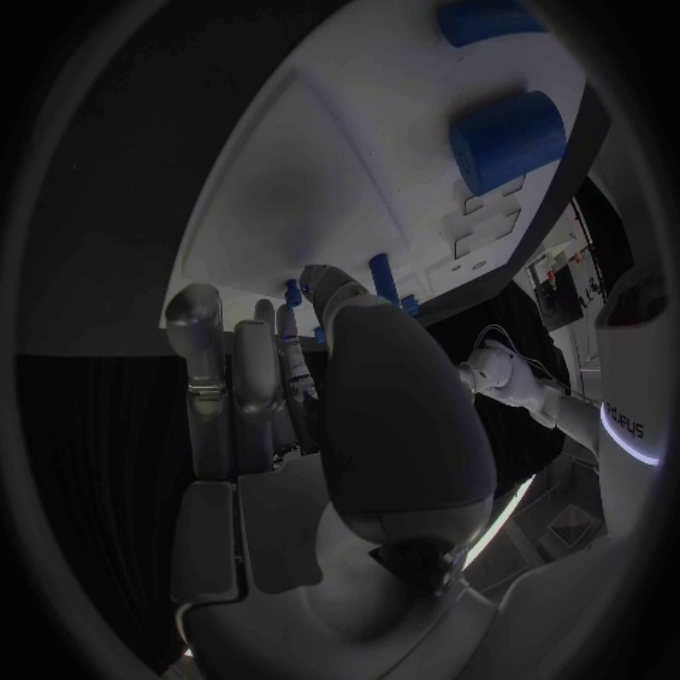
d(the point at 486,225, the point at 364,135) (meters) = 0.130
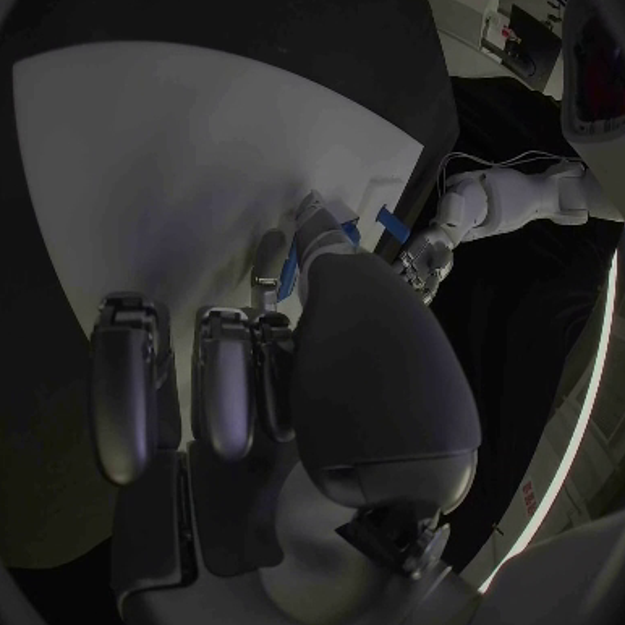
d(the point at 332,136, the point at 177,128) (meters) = 0.101
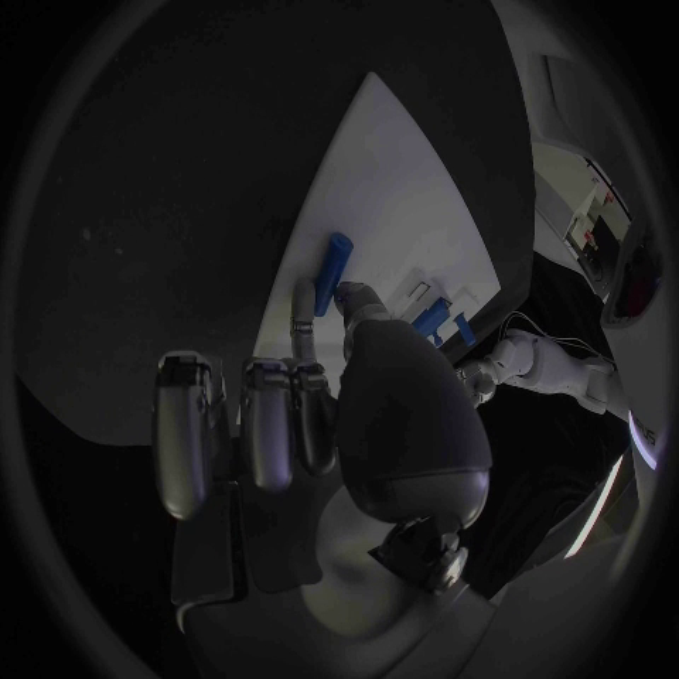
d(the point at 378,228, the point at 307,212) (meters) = 0.049
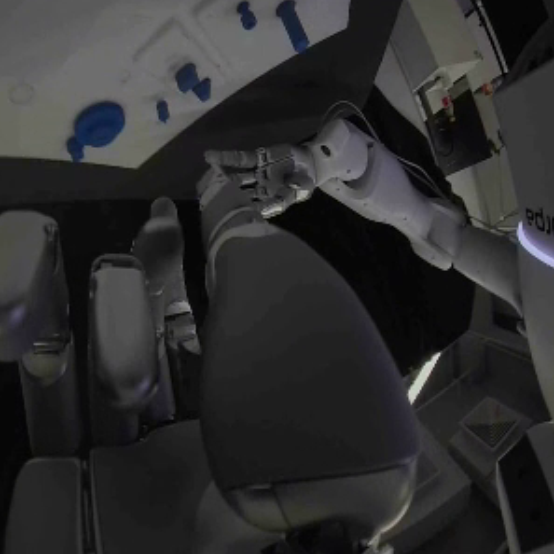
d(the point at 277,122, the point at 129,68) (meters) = 0.370
